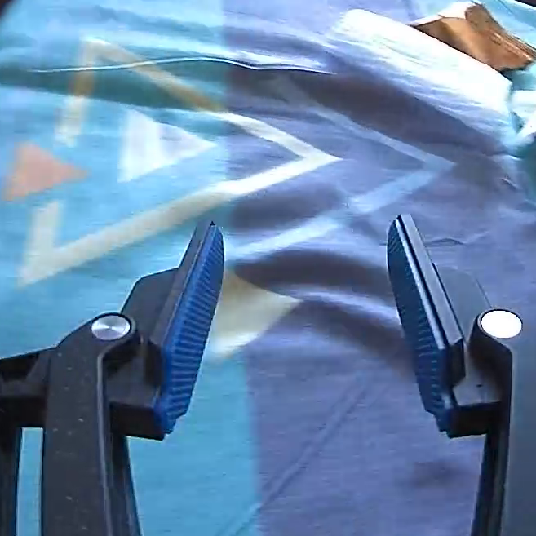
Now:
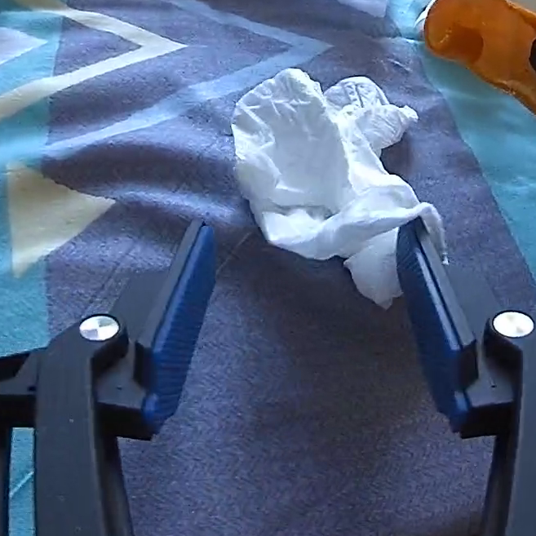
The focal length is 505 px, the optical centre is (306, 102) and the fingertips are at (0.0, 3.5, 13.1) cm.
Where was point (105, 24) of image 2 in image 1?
[265, 132]
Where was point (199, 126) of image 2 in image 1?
[361, 236]
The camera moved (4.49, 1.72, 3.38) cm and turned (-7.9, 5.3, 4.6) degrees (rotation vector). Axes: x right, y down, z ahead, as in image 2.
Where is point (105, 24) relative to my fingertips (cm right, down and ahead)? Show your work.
Same point in image 1: (265, 132)
Lens distortion: too large to triangulate
Depth ≈ 20.1 cm
Right of the camera ≈ -8.6 cm
Down from the camera ≈ -3.3 cm
Offset = (right, down, depth) − fingertips = (-8.6, -3.3, 20.1) − (0.0, 3.5, 13.1) = (-8.6, -6.8, 7.0) cm
If I closed now, would that point be between the fingertips? no
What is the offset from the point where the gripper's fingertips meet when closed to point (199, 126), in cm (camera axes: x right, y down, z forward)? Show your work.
Same point in image 1: (361, 236)
Lens distortion: small
With the camera's turn undone = (361, 236) rotated by (7.9, -5.3, -4.6) degrees = (321, 160)
Shift in x = 321 − 199 = 122 px
Pixels from centre = 321 − 306 = 15 px
Depth = (focal length × move right − pixels from centre × move ahead) ÷ shift = (505 × 4.49 − 15 × 3.38) ÷ 122 = (2267.45 − 50.7) ÷ 122 = 2216.75 ÷ 122 = 18.2 cm
Right of the camera = (x − centre x) × depth ÷ focal length = (199 − 306) × 18.2 ÷ 505 = -3.9 cm
Down from the camera = (y − centre y) × depth ÷ focal length = (126 − 102) × 18.2 ÷ 505 = 0.9 cm
Offset = (right, down, depth) − fingertips = (-3.9, 0.9, 18.2) − (0.0, 3.5, 13.1) = (-3.9, -2.6, 5.1) cm
If I closed now, would that point be between the fingertips? no
